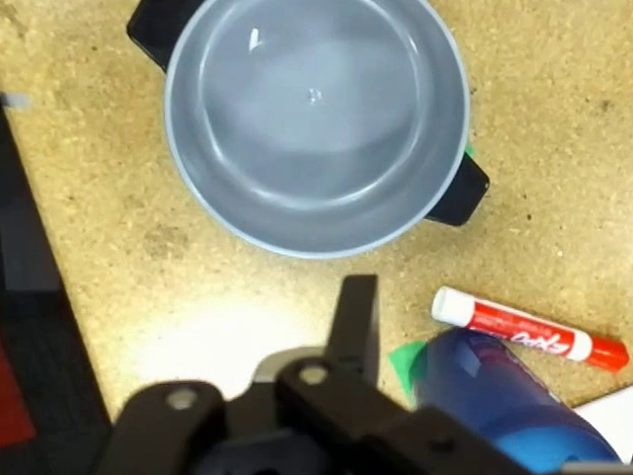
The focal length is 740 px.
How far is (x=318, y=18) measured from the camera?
0.343 metres

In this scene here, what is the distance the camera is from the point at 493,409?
1.022 ft

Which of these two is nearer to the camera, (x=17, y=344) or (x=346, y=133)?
(x=346, y=133)

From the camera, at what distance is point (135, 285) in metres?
0.381

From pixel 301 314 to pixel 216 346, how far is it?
0.148 feet

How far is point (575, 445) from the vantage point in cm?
28.3

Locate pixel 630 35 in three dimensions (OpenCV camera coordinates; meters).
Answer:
(0.162, -0.105, 0.362)

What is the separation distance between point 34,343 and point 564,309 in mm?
991

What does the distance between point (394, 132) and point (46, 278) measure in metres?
0.884

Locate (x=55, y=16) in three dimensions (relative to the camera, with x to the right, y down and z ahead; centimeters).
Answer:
(-11.0, -9.5, 34.0)

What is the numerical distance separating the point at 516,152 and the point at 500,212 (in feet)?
0.109

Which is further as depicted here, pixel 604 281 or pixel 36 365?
pixel 36 365

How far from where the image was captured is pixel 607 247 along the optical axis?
0.398 meters

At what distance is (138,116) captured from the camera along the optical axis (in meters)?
0.356

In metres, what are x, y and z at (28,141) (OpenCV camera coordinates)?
(-0.125, -0.043, 0.356)

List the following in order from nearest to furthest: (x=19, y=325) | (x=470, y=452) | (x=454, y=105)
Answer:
(x=470, y=452) → (x=454, y=105) → (x=19, y=325)

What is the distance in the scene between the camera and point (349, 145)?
36.5 cm

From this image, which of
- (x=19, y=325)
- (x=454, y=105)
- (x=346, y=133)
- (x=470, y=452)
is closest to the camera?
(x=470, y=452)

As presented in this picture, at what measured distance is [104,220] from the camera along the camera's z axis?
370mm

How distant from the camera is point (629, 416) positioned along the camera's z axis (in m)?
0.427

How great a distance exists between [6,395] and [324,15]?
1072 millimetres

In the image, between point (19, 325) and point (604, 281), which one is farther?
point (19, 325)
